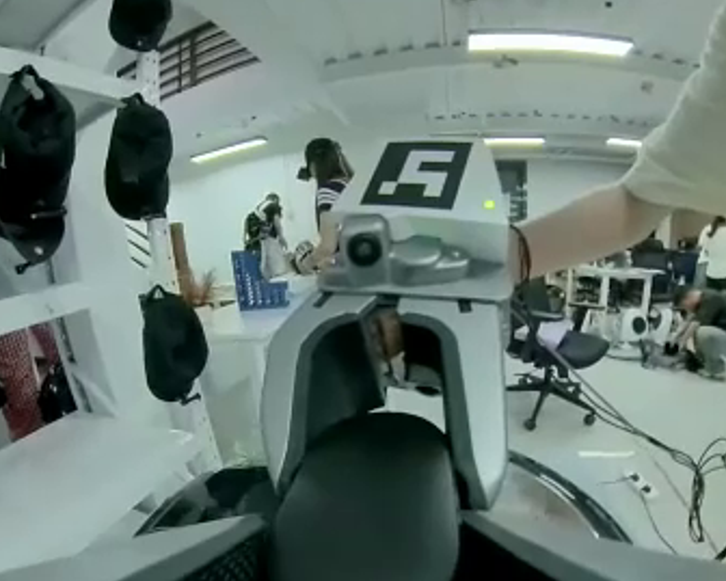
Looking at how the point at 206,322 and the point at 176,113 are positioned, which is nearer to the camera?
the point at 206,322

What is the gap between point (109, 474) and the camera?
1.815 ft

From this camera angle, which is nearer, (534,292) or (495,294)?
(495,294)

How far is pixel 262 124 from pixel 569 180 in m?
4.96

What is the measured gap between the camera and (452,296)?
6.04 inches

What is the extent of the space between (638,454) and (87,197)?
256.7 centimetres

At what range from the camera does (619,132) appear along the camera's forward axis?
4108mm

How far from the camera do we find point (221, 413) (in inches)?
65.75

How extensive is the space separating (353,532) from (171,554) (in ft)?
0.17

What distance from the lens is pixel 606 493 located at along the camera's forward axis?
103.3 cm

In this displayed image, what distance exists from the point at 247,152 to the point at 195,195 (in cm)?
101.3

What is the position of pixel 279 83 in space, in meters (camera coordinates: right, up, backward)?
(-0.911, 2.360, -3.452)

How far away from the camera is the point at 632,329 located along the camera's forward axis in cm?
263.4

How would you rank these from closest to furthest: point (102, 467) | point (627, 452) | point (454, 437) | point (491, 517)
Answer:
point (491, 517)
point (454, 437)
point (102, 467)
point (627, 452)

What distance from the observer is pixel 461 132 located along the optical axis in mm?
4748

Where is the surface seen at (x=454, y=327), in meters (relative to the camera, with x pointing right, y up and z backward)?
(0.041, -0.016, -0.143)

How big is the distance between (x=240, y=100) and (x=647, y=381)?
4.98 meters

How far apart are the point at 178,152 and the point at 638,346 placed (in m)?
6.28

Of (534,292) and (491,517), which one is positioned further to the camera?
(534,292)

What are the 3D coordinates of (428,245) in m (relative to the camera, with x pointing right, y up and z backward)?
(0.032, 0.023, -0.163)

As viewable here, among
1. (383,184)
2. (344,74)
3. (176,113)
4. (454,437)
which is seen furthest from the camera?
(176,113)

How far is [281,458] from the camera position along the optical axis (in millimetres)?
109

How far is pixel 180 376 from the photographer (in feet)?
2.10
